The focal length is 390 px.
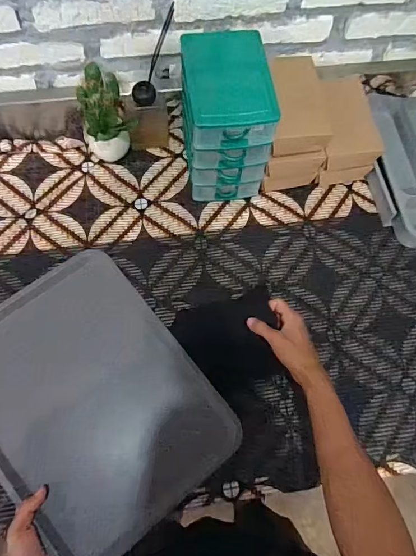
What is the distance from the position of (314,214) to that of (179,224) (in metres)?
0.27

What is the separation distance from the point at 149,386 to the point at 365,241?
502 millimetres

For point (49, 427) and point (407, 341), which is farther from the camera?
point (407, 341)

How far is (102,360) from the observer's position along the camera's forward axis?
21.66 inches

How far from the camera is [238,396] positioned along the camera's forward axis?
625 mm

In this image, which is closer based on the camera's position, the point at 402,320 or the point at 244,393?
the point at 244,393

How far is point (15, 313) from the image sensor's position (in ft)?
1.79

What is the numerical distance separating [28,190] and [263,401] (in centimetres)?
60.9

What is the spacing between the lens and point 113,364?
1.806ft

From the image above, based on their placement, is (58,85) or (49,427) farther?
(58,85)

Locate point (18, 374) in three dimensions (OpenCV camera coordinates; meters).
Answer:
(-0.258, 0.132, 0.520)

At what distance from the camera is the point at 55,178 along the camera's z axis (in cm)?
79.2

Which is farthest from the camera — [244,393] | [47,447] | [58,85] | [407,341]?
[58,85]

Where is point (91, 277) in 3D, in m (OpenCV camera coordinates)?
(-0.173, 0.000, 0.577)

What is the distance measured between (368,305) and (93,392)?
0.50m

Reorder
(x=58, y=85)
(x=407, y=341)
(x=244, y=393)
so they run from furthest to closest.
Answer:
(x=58, y=85) > (x=407, y=341) > (x=244, y=393)

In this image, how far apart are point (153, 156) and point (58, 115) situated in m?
0.21

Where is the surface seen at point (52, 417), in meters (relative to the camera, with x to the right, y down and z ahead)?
(-0.212, 0.189, 0.517)

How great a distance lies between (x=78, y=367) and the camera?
54.2 cm

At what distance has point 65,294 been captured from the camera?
1.851ft

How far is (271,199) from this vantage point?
2.630ft

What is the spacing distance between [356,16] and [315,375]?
25.97 inches

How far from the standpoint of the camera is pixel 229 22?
28.07 inches
